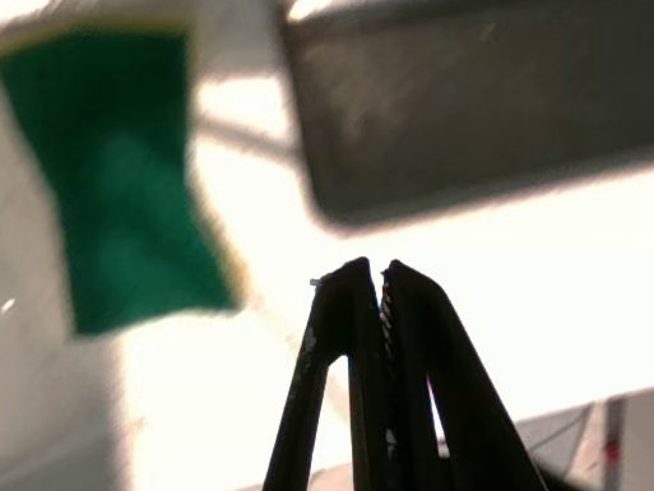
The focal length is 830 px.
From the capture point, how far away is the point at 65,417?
292 millimetres

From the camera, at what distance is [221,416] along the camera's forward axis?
30.2 centimetres

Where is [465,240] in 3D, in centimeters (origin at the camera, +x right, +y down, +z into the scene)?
(4.7, -0.1, 28.6)

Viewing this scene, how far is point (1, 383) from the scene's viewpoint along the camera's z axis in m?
0.281

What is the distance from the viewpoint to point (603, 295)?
0.308m

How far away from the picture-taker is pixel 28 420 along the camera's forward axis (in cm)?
29.0

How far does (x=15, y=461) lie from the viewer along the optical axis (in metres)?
0.296

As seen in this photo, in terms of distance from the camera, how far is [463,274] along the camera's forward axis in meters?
0.290

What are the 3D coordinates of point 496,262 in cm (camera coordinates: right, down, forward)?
(5.9, 0.6, 28.9)

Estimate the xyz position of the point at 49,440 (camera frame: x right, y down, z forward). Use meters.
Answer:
(-0.101, 0.071, 0.295)

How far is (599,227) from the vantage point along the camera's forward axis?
295 mm

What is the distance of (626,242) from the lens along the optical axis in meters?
0.301
